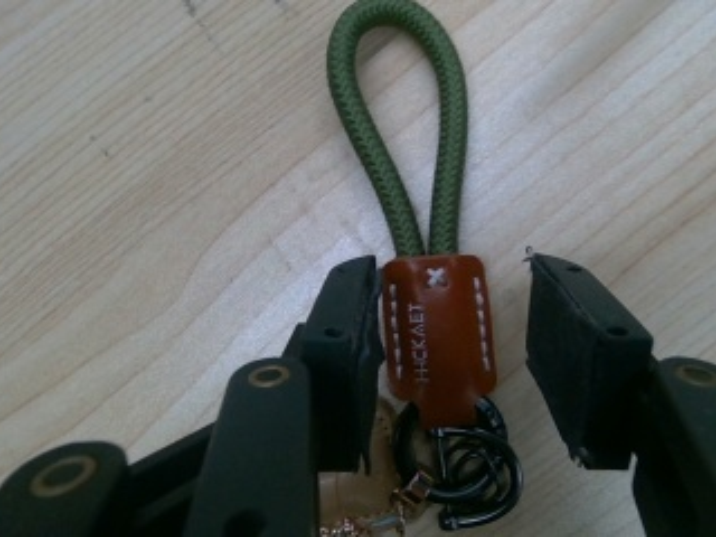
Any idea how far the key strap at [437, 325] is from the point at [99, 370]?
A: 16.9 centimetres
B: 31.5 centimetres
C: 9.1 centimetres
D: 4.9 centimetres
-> C
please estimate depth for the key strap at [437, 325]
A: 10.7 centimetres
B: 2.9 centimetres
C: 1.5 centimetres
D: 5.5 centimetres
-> A
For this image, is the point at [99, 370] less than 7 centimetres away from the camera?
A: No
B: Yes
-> A
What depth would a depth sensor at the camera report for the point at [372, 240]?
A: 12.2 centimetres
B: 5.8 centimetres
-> A
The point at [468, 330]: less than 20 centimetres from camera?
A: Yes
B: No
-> A
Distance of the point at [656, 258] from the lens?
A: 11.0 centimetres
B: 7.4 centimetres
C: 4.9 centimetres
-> A
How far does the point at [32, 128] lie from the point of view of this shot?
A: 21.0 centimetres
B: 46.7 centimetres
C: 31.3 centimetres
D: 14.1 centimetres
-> D
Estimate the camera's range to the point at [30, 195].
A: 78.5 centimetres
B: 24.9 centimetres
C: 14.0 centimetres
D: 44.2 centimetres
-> C
